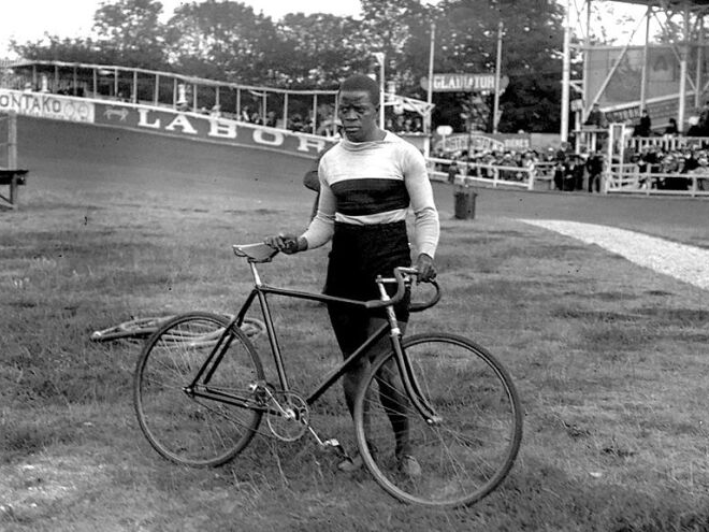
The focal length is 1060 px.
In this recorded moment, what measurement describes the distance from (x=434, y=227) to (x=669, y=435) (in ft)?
5.65

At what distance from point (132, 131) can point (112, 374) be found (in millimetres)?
24200

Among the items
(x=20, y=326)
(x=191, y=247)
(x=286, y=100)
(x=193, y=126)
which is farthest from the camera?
(x=193, y=126)

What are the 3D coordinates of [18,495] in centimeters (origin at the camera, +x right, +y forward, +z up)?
(-144, 452, -99)

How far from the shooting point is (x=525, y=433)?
5371 mm

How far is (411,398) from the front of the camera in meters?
4.38

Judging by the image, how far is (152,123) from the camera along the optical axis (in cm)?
2946

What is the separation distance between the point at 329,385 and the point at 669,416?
2.09 m

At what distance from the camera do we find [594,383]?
6.46 m

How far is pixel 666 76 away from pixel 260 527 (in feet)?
117

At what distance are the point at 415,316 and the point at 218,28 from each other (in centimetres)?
960

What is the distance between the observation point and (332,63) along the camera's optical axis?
18404 mm

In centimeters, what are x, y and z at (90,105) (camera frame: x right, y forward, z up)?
(-737, 2945, 447)

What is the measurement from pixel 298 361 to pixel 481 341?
1591 millimetres

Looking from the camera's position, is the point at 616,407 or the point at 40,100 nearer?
the point at 616,407

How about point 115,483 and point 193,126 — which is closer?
point 115,483

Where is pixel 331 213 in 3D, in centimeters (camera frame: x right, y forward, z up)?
(-11, 495, 25)

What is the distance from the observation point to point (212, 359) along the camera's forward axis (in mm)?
5103

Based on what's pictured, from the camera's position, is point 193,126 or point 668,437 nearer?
point 668,437

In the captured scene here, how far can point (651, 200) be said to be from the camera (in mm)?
25943

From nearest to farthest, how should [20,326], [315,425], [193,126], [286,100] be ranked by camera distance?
[315,425], [20,326], [286,100], [193,126]

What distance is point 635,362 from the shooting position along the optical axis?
7.06 metres

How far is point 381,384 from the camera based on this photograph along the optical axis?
14.8ft
